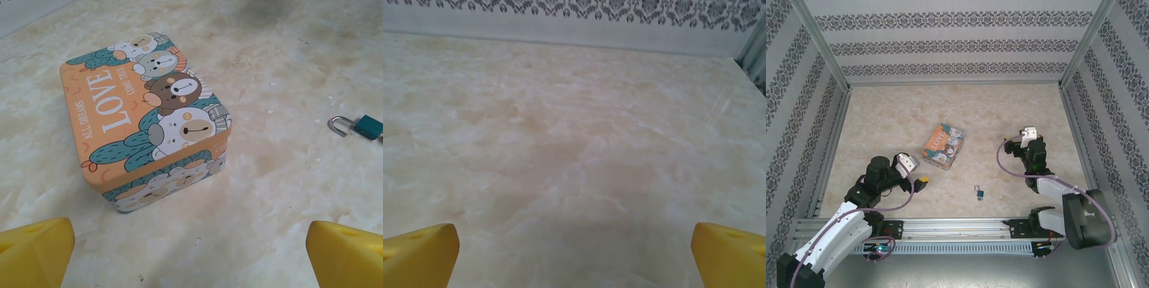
Q1. Estimate the distance from the fingertips to the padlock at (360, 126).
A) 74.8 inches
B) 19.8 inches
C) 10.2 inches
D) 38.5 inches
A1. C) 10.2 inches

